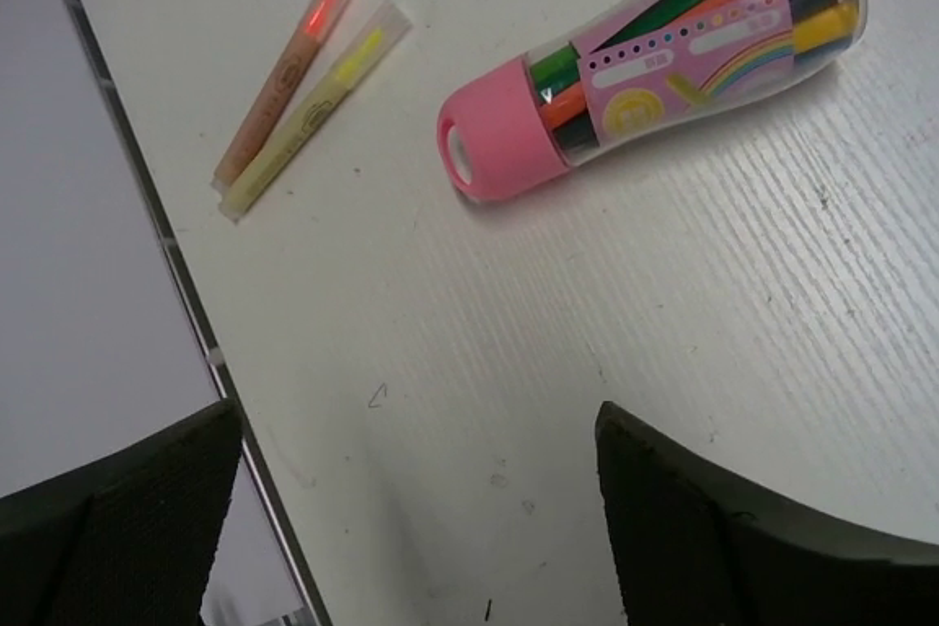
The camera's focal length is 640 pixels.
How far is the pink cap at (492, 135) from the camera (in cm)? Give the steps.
Real size ≈ 4.0 cm
Edge pixels: (470, 83), (517, 192)
Size in pixels = sqrt((517 - 470)^2 + (192 - 83)^2) = 119 px
Distance from the camera = focal length * real size / size in pixels = 640 * 4.0 / 119 = 21.5 cm
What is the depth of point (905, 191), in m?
0.201
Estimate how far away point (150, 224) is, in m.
0.317
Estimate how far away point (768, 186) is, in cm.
21.6
